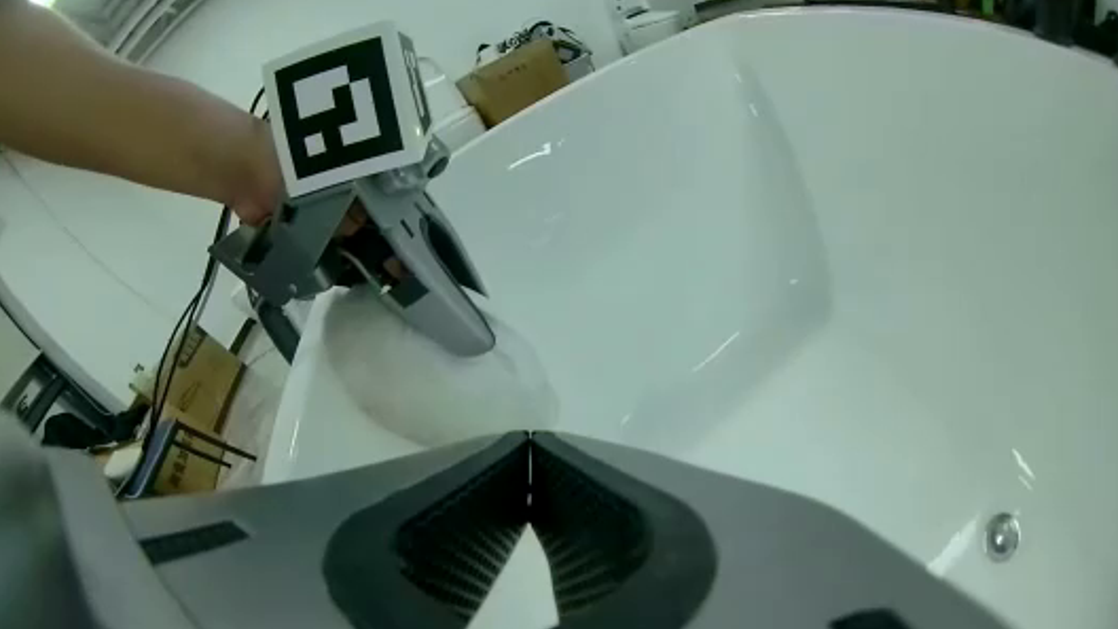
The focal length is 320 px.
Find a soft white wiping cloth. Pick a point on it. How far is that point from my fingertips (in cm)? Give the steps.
Where the fingertips would meet: pixel (515, 425), depth ~ 10.7 cm
Soft white wiping cloth: pixel (424, 394), depth ~ 18.5 cm
Forward = object depth - fingertip depth = 18.5 - 10.7 = 7.8 cm
Right of the fingertips ~ -6.1 cm
Down from the fingertips ~ 2.1 cm
Total distance = sqrt(forward**2 + right**2 + down**2) = sqrt(7.8**2 + (-6.1)**2 + 2.1**2) = 10.1 cm
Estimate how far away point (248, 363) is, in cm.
184.9
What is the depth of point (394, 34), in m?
0.11
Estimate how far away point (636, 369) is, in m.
0.47
